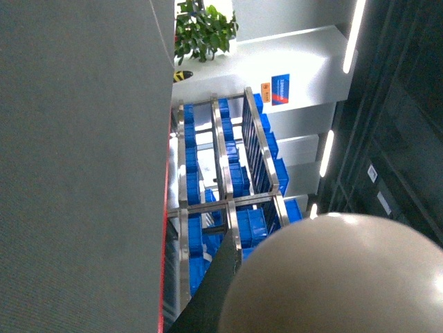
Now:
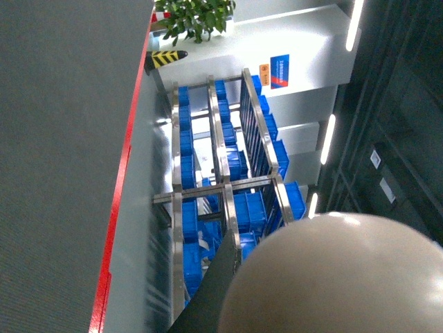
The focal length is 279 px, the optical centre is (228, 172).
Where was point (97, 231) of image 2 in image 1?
[159, 285]
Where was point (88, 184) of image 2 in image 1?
[153, 254]
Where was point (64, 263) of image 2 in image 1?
[148, 312]
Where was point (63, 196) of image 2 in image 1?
[145, 269]
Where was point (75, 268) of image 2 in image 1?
[152, 314]
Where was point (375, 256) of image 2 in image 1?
on the gripper
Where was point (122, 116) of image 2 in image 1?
[163, 190]
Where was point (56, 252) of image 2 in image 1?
[145, 307]
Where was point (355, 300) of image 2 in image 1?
on the gripper
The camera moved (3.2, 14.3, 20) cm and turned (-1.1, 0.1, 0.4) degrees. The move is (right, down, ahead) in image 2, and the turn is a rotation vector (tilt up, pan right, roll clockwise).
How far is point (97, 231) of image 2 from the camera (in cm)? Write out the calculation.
In image 1: (159, 285)
Lens distortion: small
With the camera's turn undone = (159, 285) rotated by (1.1, -0.1, -0.4) degrees = (160, 279)
Shift in x = 160 - 97 = 63 px
Pixels from centre = 160 - 228 = -68 px
Depth = (focal length · move right - pixels from centre · move ahead) / shift = (279 · 3.2 - (-68) · 20) / 63 = (892.8 - (-1360)) / 63 = 2252.8 / 63 = 35.8 cm
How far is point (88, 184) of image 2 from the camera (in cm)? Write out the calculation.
In image 1: (153, 254)
Lens distortion: small
With the camera's turn undone = (153, 254) rotated by (1.1, -0.1, -0.4) degrees = (153, 249)
Shift in x = 153 - 88 = 65 px
Pixels from centre = 153 - 228 = -75 px
Depth = (focal length · move right - pixels from centre · move ahead) / shift = (279 · 3.2 - (-75) · 20) / 65 = (892.8 - (-1500)) / 65 = 2392.8 / 65 = 36.8 cm
